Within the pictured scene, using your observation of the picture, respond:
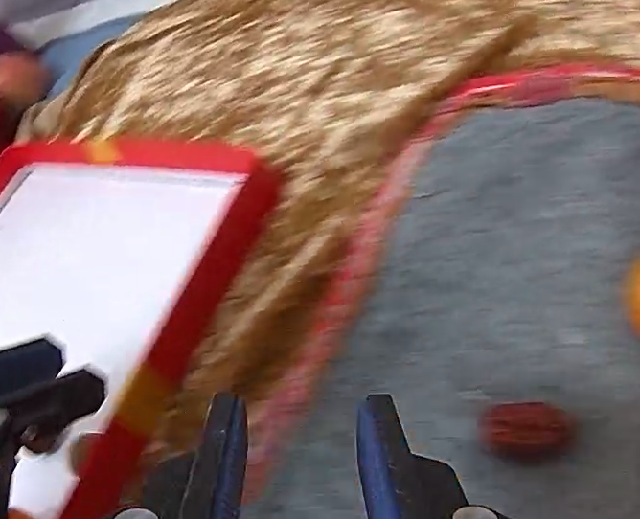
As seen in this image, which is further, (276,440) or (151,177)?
(151,177)

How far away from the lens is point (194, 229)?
0.307 metres

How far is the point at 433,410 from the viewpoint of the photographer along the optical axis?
204mm

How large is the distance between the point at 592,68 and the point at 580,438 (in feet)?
0.512

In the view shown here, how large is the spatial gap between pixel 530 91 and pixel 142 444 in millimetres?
226

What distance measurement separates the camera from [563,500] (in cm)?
16.7

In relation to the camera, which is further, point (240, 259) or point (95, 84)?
point (95, 84)

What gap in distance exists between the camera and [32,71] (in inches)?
20.36

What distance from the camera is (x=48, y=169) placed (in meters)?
0.413

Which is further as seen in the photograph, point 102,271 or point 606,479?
point 102,271

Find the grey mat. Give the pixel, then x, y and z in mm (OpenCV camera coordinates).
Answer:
(629, 495), at (99, 74, 158)

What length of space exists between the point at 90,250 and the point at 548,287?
0.255m

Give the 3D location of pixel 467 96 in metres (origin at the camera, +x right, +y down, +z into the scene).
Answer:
(0.068, -0.075, 0.259)

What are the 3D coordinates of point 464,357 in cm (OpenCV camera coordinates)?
(5.3, 3.6, 20.9)

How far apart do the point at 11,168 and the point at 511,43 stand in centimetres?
37.4

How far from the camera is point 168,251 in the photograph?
12.03 inches

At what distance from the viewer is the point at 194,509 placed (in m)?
0.081

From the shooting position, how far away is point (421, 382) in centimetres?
21.2
